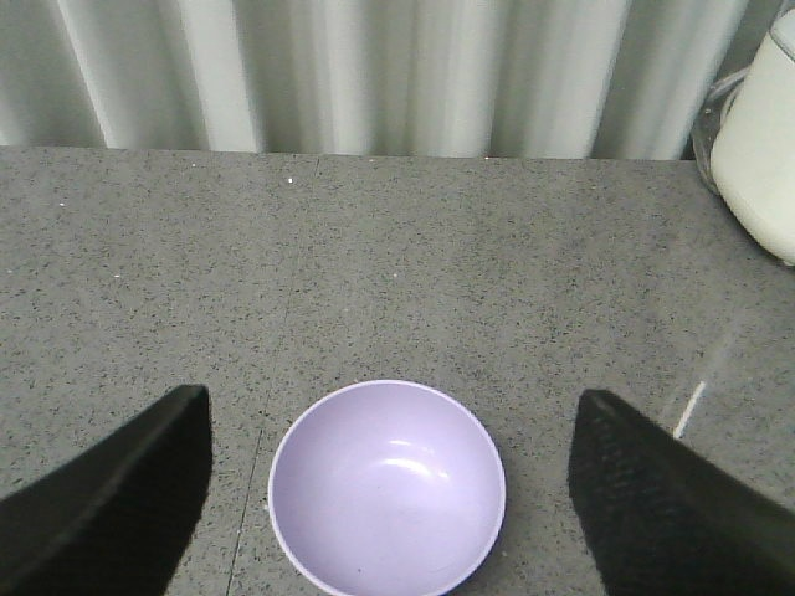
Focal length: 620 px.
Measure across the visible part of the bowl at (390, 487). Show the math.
Actual size ≈ 13.2 cm
Opposite edges: (268, 487), (504, 487)
Size in pixels = 504 − 268 = 236 px
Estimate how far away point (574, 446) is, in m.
0.120
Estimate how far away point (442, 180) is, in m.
0.662
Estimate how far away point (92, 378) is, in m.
0.475
